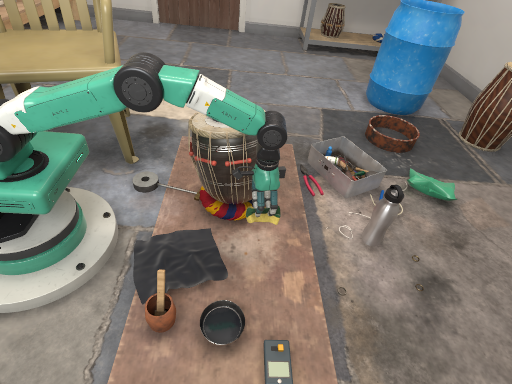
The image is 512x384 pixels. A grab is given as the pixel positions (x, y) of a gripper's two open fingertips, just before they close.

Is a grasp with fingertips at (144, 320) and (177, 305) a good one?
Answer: Yes

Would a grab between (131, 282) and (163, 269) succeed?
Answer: No

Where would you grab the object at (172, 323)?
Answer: [[141, 309], [175, 298]]

